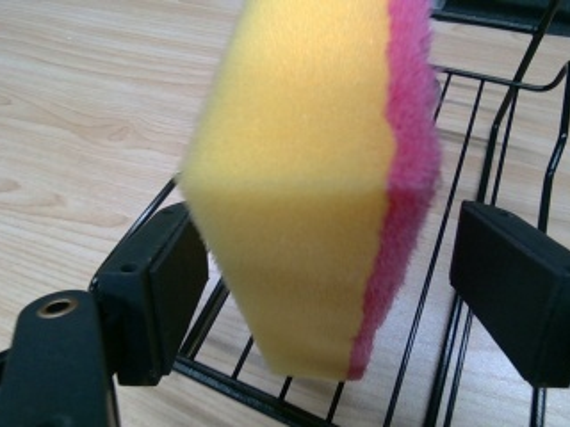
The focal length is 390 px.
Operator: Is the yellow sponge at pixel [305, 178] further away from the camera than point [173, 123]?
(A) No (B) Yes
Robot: (A)
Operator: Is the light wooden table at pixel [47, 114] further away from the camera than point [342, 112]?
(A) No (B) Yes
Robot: (B)
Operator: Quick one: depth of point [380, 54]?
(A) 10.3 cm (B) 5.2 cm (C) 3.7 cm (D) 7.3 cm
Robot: (B)
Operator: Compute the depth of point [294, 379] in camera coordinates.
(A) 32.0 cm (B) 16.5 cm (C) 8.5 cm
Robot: (B)
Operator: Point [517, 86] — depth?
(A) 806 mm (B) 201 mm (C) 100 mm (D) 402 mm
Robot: (B)
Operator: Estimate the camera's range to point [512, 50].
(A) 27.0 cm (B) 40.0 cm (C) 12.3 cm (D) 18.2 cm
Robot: (A)
